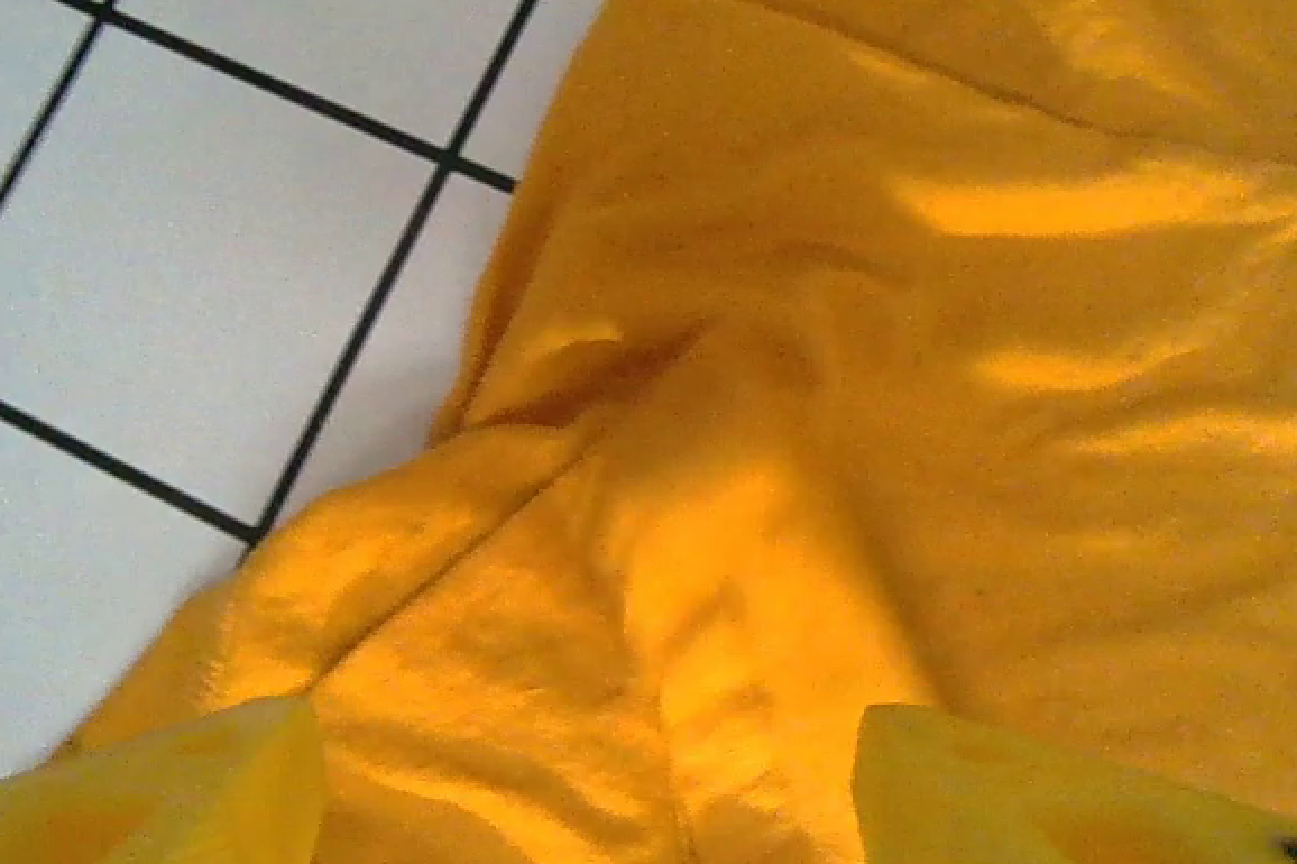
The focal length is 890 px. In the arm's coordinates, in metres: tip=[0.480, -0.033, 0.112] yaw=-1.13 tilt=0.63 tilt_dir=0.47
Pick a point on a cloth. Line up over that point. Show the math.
Cloth: at (876, 384)
Where the gripper would land: (593, 662)
Gap right in the image: about 0.063 m
Gap up in the image: about 0.059 m
Image right, in the arm's axes = (cos(yaw), sin(yaw)) = (cos(-1.13), sin(-1.13)) = (0.427, -0.904)
Image up, in the arm's axes = (-sin(yaw), cos(yaw)) = (0.904, 0.427)
Move = gap right * image right + gap up * image up = 0.063 * (0.427, -0.904) + 0.059 * (0.904, 0.427) = (0.080, -0.032) m
New position = tip + move = (0.480, -0.033) + (0.080, -0.032) = (0.560, -0.065) m
Distance to move = sqrt(0.080^2 + (-0.032)^2) = 0.086 m
Lined up before moving (within 0.02 m)? 0.086 >= 0.02, so no
